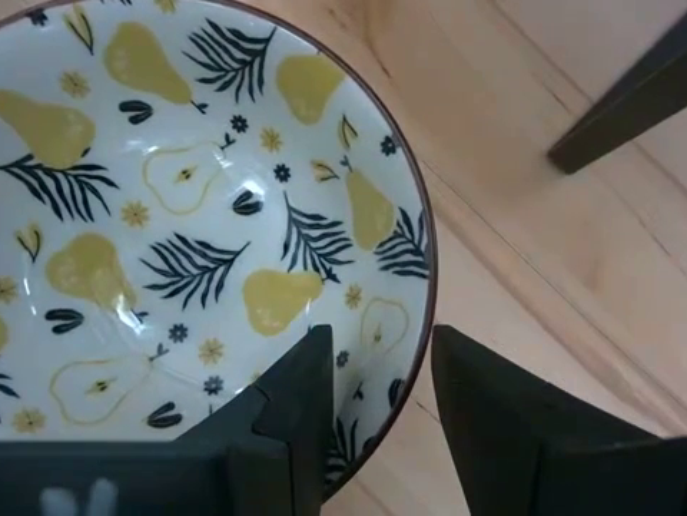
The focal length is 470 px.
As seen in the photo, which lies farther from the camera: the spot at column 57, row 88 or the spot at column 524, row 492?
The spot at column 57, row 88.
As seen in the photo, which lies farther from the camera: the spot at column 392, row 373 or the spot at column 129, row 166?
The spot at column 129, row 166.
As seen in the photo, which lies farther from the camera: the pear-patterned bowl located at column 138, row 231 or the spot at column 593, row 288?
The spot at column 593, row 288.
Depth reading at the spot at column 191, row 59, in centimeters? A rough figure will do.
Roughly 12 cm.
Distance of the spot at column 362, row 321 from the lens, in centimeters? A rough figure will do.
Roughly 12 cm.
